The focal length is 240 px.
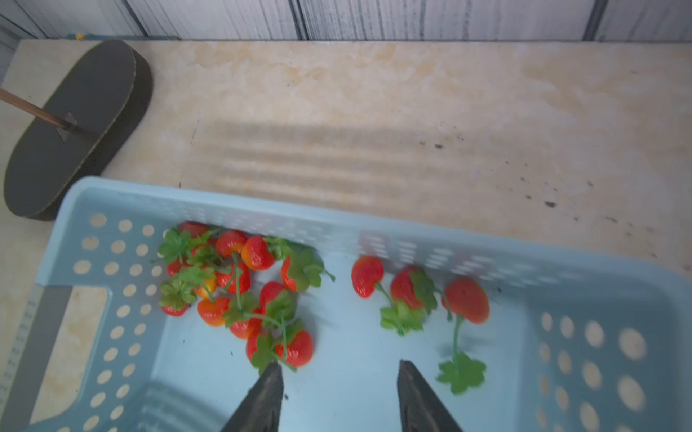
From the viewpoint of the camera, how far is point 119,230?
0.156m

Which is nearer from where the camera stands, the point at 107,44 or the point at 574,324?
the point at 574,324

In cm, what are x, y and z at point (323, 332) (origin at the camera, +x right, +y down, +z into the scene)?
(-1.3, 7.1, 17.0)

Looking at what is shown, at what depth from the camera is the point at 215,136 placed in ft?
0.780

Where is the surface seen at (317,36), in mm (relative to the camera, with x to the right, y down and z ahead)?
(-24, -173, 240)

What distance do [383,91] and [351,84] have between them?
3.0 centimetres

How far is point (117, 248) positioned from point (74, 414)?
9.5 centimetres

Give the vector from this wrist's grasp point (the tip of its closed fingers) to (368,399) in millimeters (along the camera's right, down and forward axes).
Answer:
(16, 54, 60)

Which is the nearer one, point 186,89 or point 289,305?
point 289,305

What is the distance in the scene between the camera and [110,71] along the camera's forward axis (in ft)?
0.868

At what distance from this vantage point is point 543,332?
5.41 inches

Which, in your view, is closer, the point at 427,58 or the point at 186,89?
the point at 427,58

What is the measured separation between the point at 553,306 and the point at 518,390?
0.159ft

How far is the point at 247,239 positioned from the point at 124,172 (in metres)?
0.186

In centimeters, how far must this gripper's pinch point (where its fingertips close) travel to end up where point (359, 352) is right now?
7.3

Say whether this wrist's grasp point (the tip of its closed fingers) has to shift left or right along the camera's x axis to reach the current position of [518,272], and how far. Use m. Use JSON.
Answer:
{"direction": "right", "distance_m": 0.082}

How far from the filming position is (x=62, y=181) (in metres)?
0.248

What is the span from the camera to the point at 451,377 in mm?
142

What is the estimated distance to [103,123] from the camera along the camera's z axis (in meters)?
0.252

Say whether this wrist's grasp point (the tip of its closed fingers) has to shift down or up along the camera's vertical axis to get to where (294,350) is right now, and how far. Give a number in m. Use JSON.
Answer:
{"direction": "down", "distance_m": 0.029}

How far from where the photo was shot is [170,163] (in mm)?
246

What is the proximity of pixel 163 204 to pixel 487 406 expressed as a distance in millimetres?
215

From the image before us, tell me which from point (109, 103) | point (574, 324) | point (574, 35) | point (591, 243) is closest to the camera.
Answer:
point (574, 324)

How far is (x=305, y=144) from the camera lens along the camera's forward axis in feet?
0.695

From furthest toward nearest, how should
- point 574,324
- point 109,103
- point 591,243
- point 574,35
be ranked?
point 109,103 > point 574,35 > point 591,243 > point 574,324

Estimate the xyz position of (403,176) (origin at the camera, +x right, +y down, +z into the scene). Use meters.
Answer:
(0.047, -0.034, 0.184)

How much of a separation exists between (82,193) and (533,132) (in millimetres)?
282
